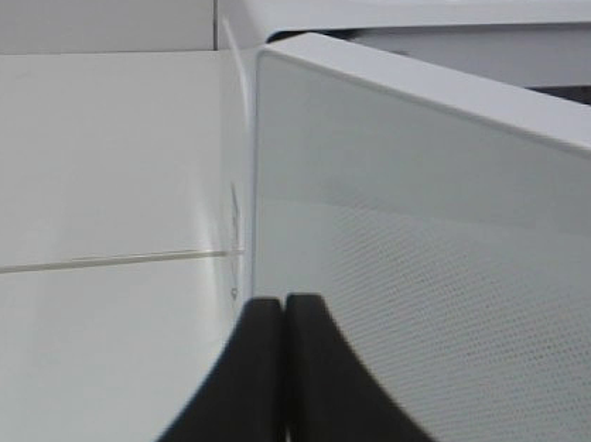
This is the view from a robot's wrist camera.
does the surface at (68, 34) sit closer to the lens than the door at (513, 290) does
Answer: No
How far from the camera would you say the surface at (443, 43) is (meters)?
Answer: That's 0.288 meters.
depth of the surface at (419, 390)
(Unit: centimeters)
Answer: It's about 28.5 centimeters away.
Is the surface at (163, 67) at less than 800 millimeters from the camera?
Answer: No
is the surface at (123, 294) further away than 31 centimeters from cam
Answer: Yes
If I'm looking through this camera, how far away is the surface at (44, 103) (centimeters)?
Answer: Roughly 89.3 centimeters.
